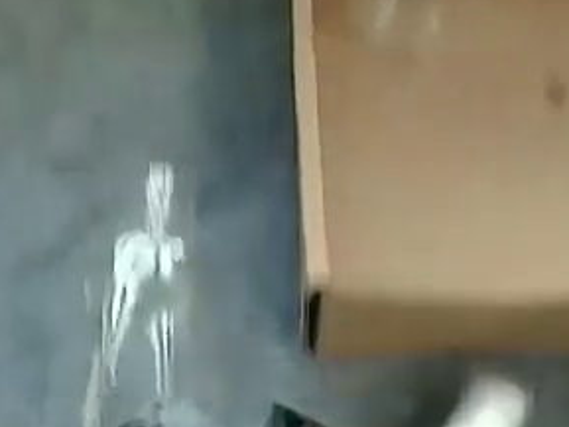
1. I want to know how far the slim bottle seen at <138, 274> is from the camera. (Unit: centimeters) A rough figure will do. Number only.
26
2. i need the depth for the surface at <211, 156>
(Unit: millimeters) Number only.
282
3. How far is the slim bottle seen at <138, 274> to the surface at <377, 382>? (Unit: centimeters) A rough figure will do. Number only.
8
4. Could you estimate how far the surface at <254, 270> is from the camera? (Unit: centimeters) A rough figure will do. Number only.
26
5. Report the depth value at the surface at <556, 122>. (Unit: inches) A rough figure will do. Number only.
11
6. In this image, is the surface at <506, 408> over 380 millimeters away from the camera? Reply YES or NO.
NO
